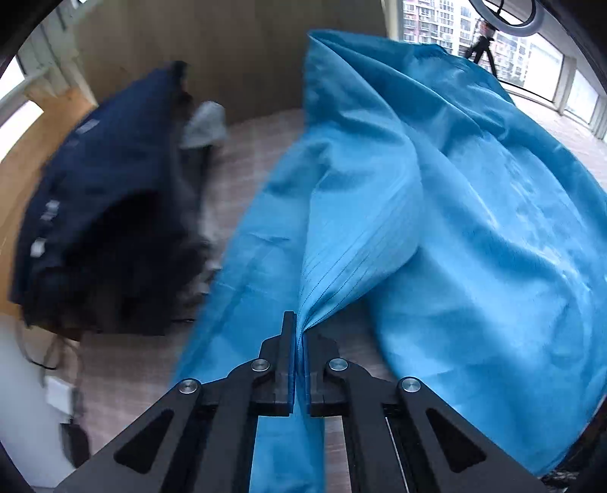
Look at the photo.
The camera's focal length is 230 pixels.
Input: How far away from the viewer does the spot at pixel (228, 95) sit? (Unit: inches) Round it. Format: JSON
Output: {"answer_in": 13}
Input: Between the spot at pixel (335, 405) and the spot at pixel (228, 95), how far is it? (Unit: inches) Round it. Format: JSON
Output: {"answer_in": 18}
Input: What is the Euclidean distance between the spot at pixel (203, 397) and the spot at pixel (274, 372)? (Unit: inches) Round it. Format: JSON
Output: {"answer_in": 1}
Input: what depth is the spot at pixel (335, 405) at
(Unit: inches) Round it. Format: JSON
Output: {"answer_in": 3}
Input: Give me the range from the camera to the spot at pixel (429, 398). (Unit: inches) Round it. Format: JSON
Output: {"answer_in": 2}
Input: depth from camera for the spot at pixel (228, 389)
(Unit: inches) Round it. Format: JSON
Output: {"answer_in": 3}
Input: Is the spot at pixel (274, 372) out past 8 in from the camera? Format: JSON
Output: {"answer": false}
Input: In this picture, how far from the camera is the spot at pixel (284, 82)? (Unit: inches) Round it. Format: JSON
Output: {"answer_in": 13}
